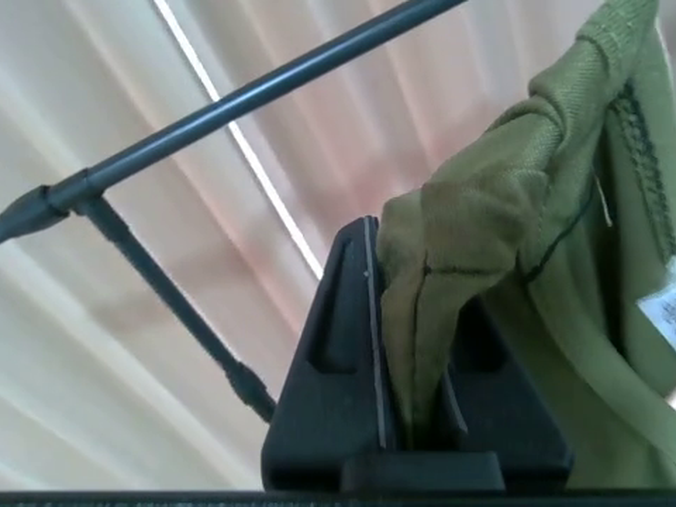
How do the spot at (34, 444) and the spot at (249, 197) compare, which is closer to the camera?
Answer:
The spot at (249, 197).
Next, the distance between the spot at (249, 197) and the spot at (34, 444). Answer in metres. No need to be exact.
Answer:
0.75m.
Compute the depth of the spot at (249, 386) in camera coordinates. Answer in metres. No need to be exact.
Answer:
0.55m.
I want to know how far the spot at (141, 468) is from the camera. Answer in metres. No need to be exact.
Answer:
1.07m.
